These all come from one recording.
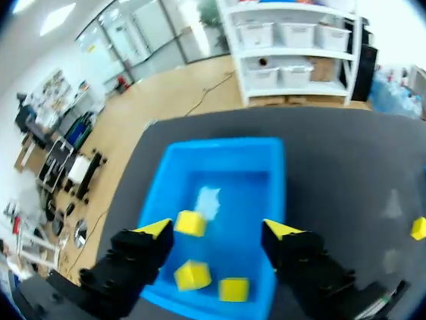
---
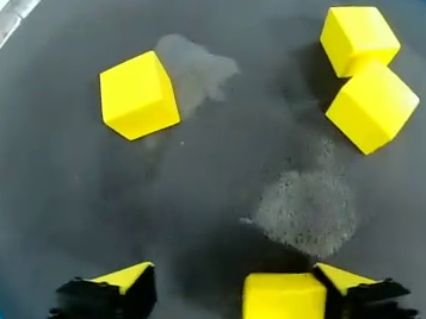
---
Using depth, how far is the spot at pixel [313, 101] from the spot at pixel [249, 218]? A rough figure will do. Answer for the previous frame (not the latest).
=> 1581 mm.
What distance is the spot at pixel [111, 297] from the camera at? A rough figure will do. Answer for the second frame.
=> 73 mm.
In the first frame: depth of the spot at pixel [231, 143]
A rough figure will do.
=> 221 mm.
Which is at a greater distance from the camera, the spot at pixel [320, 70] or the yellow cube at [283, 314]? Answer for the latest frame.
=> The spot at pixel [320, 70].
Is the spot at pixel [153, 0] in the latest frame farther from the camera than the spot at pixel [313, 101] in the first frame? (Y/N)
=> N.
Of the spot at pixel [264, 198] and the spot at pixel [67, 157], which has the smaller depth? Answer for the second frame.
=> The spot at pixel [264, 198].
